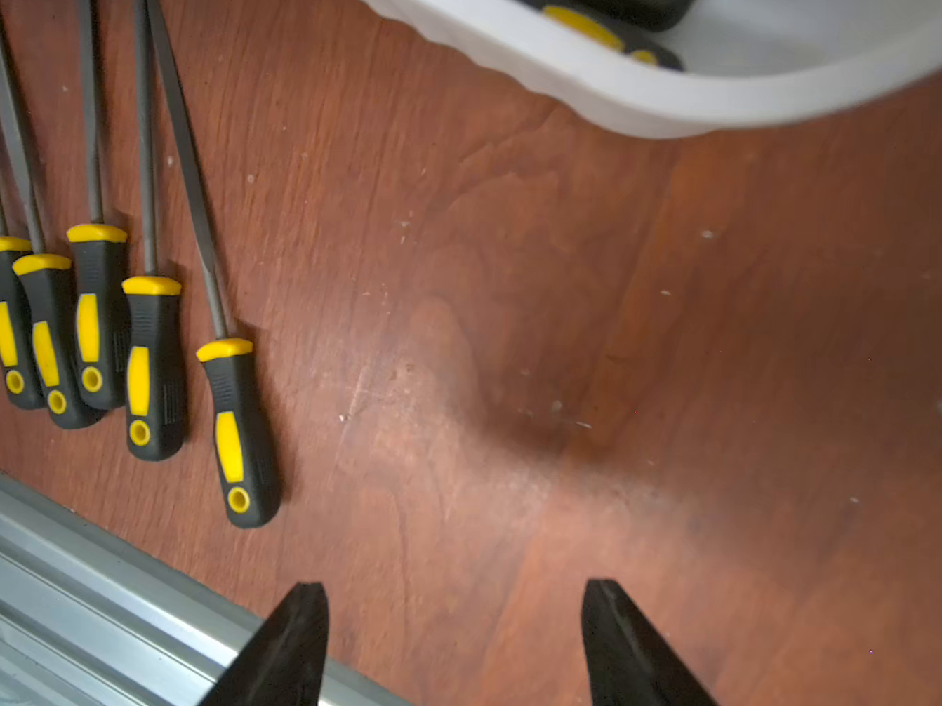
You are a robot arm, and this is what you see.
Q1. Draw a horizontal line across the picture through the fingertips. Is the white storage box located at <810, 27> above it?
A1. yes

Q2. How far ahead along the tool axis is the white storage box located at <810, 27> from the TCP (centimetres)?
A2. 7.6

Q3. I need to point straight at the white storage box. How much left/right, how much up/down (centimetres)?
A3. right by 8.5 and up by 10.1

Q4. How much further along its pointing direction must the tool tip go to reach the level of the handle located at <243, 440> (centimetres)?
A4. 6.7

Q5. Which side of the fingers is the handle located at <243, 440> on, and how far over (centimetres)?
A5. left by 7.5

